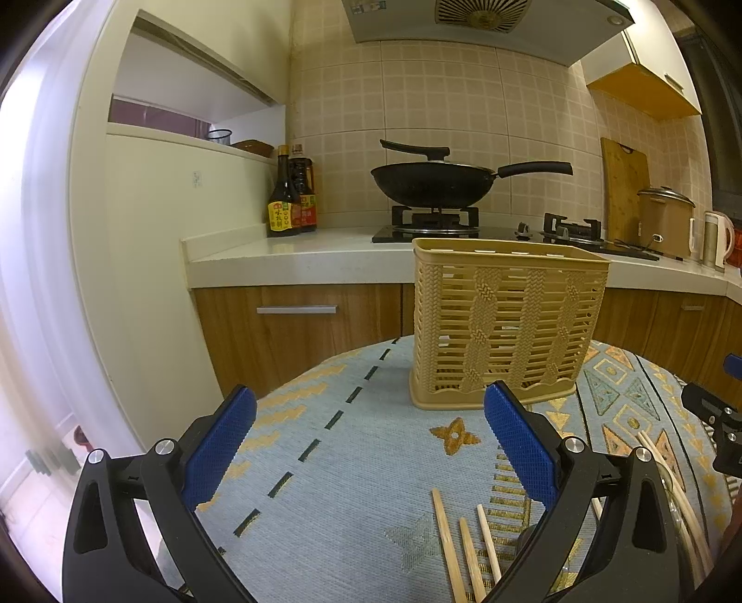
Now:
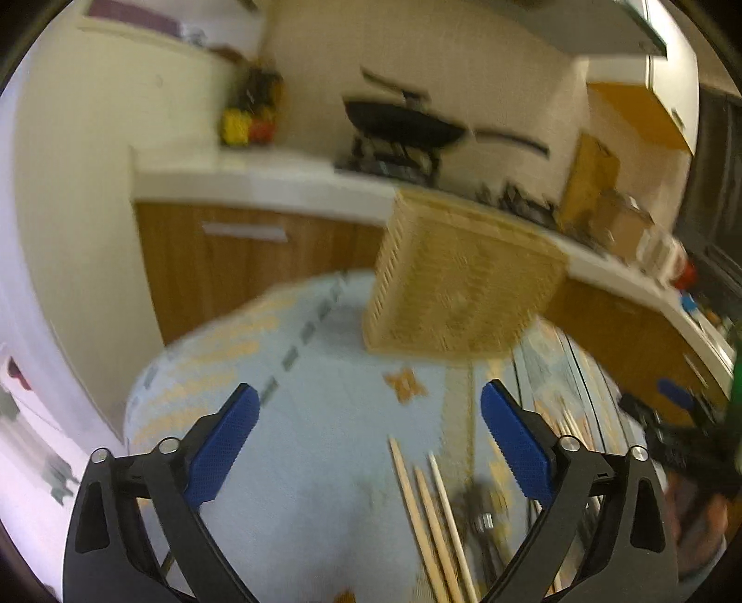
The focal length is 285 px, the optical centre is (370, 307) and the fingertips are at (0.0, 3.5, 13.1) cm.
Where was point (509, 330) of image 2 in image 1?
[560, 354]
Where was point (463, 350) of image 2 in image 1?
[518, 390]
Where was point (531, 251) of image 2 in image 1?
[561, 263]
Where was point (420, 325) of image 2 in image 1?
[461, 369]
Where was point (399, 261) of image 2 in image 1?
[424, 306]
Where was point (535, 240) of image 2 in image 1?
[568, 253]
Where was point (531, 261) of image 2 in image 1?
[564, 275]
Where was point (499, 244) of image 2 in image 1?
[523, 265]
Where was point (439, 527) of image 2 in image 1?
[482, 582]
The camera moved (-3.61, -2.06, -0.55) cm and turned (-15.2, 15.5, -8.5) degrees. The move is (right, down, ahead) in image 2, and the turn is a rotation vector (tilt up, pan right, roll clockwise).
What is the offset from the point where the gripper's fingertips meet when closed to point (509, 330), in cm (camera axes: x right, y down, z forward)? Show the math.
Same point in image 1: (560, 354)
Lens distortion: too large to triangulate
Depth ≈ 28.0 cm
Right of the camera ≈ 14.9 cm
Down from the camera ≈ 2.4 cm
From the fingertips = (right, down, depth) − fingertips = (14.9, 2.4, 28.0) − (0.0, 3.5, 13.1) = (14.9, -1.1, 14.9) cm
Between the fingers? no
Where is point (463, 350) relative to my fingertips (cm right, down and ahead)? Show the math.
Same point in image 1: (518, 390)
Lens distortion: too large to triangulate
Depth ≈ 28.4 cm
Right of the camera ≈ 9.7 cm
Down from the camera ≈ 4.5 cm
From the fingertips = (right, down, depth) − fingertips = (9.7, 4.5, 28.4) − (0.0, 3.5, 13.1) = (9.7, 1.0, 15.3) cm
Between the fingers? no
